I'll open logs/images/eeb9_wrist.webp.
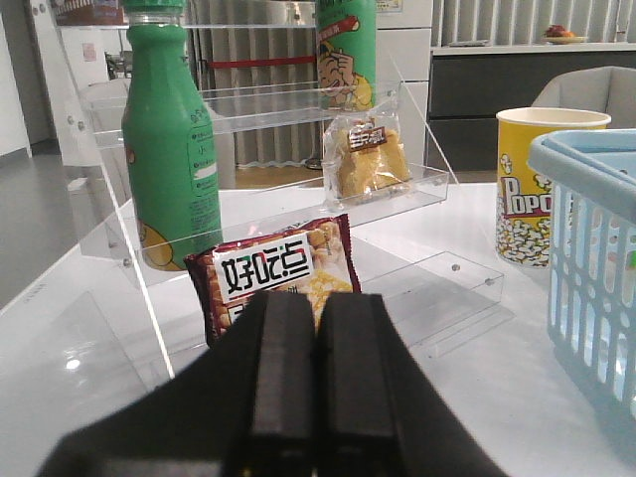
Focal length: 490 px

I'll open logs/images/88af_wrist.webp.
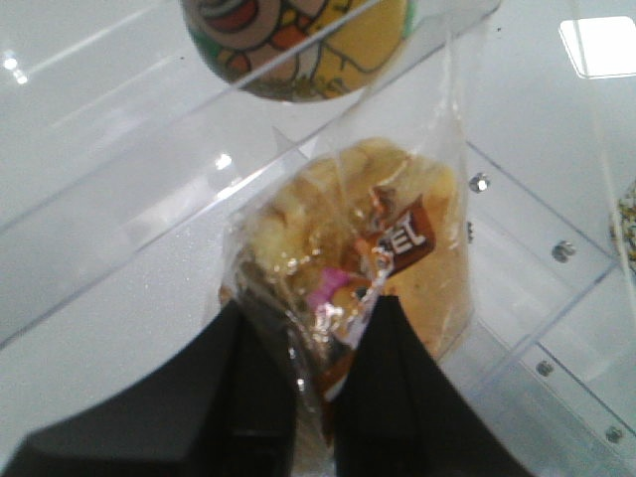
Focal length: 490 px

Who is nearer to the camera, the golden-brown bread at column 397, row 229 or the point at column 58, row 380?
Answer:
the golden-brown bread at column 397, row 229
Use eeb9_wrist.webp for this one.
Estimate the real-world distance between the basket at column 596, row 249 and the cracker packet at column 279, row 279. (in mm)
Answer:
226 mm
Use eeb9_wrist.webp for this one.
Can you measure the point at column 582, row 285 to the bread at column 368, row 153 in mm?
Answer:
228 mm
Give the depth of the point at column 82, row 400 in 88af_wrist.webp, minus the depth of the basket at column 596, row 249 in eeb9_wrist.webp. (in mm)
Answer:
-50 mm
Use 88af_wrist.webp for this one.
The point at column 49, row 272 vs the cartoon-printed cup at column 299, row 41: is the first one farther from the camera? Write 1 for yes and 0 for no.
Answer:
1
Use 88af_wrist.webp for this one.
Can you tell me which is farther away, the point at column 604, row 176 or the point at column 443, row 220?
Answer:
the point at column 604, row 176
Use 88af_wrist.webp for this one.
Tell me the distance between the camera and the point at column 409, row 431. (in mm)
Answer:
72 mm
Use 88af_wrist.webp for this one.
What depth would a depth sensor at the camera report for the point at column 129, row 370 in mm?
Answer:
299 mm
